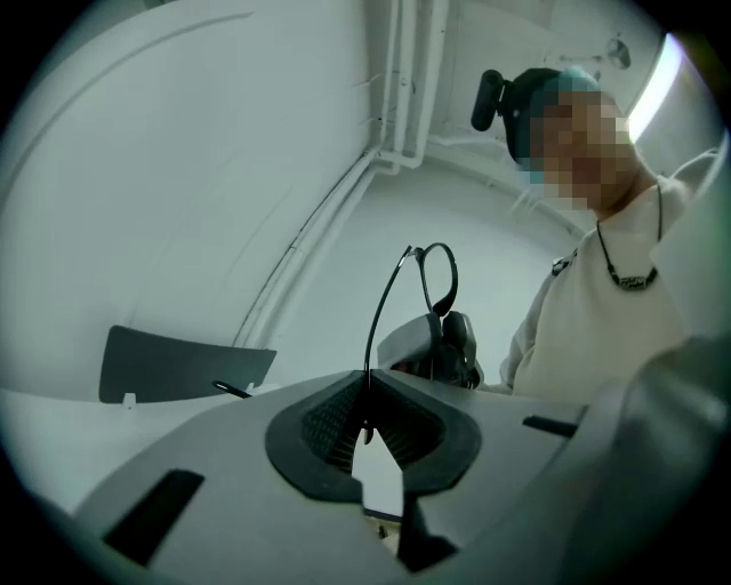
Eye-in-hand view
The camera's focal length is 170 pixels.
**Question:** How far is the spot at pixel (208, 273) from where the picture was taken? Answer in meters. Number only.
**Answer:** 0.504

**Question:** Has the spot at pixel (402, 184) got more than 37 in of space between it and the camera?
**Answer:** Yes

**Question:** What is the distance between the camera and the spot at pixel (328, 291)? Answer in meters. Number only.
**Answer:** 1.113

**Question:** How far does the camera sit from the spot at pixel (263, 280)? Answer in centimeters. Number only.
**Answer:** 82.0

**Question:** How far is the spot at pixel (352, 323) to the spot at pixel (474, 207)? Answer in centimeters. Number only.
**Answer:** 172.0

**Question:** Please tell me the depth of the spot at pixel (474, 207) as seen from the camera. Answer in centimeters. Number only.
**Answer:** 155.2

